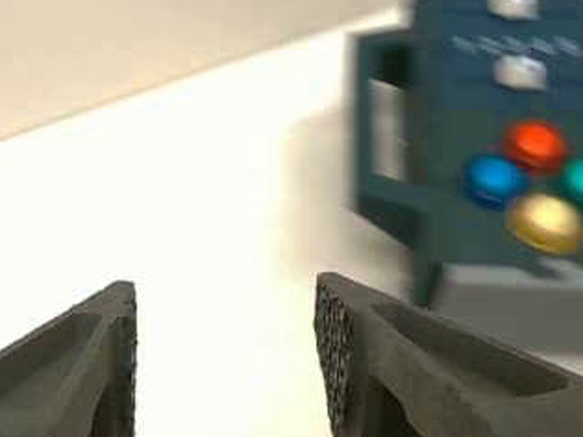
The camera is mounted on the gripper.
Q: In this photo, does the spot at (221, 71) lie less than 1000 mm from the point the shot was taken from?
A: Yes.
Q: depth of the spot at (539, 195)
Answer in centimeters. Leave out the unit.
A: 43.6
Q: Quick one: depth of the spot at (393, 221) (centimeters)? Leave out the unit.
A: 45.2
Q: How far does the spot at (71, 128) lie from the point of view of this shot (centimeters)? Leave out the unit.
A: 56.4
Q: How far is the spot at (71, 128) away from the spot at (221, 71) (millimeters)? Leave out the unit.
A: 120
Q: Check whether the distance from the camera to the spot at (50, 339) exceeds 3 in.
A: Yes.
